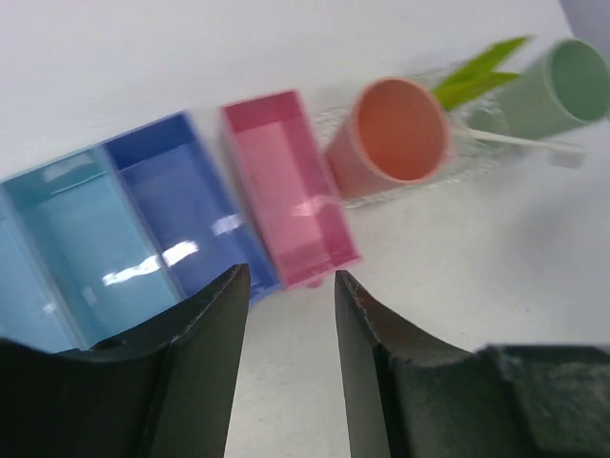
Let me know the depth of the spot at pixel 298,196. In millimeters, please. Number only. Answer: 396
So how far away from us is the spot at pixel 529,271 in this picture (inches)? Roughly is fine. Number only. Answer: 19
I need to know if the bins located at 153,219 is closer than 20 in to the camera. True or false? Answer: True.
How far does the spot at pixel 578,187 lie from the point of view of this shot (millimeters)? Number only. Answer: 514
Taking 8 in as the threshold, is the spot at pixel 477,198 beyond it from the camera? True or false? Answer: True.
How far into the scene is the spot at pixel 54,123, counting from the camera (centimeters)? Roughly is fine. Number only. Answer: 34
